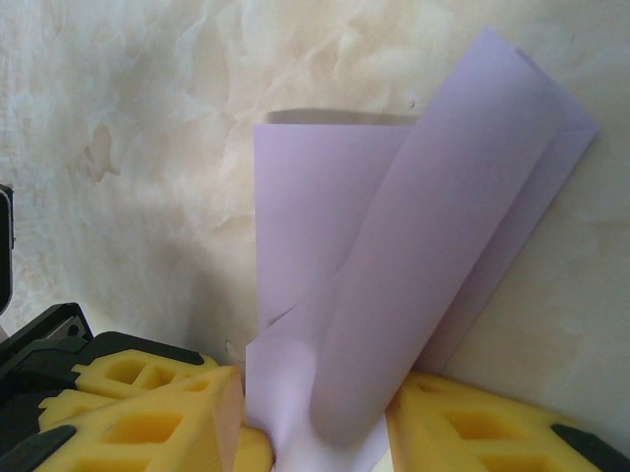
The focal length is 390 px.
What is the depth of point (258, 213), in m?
0.116
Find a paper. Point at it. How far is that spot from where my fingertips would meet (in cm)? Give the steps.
Where the fingertips would meet: at (317, 386), depth: about 9.3 cm
Paper: at (392, 228), depth: about 7.2 cm
Ahead = object depth - fingertip depth = 7.2 - 9.3 = -2.1 cm
Right of the fingertips: about 1.4 cm
Down from the fingertips: about -3.7 cm
Total distance = sqrt(ahead^2 + right^2 + down^2) = sqrt((-2.1)^2 + 1.4^2 + (-3.7)^2) = 4.5 cm
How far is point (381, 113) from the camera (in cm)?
8.4
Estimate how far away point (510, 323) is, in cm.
7.3
